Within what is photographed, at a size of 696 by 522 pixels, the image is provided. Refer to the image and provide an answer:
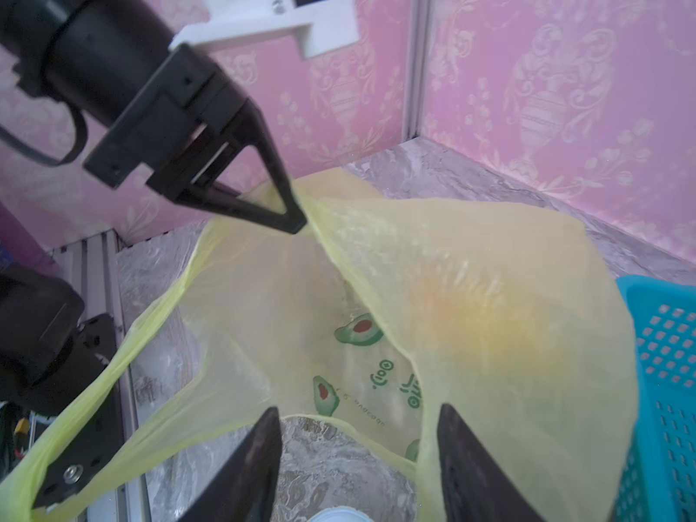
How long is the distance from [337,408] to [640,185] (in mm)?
564

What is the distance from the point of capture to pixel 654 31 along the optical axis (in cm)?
37.9

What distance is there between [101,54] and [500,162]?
0.693 m

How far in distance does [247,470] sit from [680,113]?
626mm

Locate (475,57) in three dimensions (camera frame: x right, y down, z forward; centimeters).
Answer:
(26.8, -40.1, 59.9)

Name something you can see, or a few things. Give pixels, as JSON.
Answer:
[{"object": "orange glow", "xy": [479, 325]}, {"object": "bright-yellow handle strip", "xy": [153, 325]}, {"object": "plastic bag", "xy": [479, 294]}]

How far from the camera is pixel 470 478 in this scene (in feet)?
0.223

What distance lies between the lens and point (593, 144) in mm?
485

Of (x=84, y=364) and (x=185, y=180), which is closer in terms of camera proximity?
(x=185, y=180)

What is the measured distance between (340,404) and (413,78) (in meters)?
0.723

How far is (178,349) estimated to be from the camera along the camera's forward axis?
0.371 m

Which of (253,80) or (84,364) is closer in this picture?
(84,364)

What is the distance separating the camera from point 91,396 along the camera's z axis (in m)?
0.159

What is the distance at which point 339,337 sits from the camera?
36.8 cm

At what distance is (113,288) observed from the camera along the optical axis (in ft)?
1.475

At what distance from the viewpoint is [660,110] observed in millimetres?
401

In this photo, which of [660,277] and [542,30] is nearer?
[660,277]

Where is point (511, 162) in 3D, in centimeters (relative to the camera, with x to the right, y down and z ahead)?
(35.5, -19.9, 61.9)
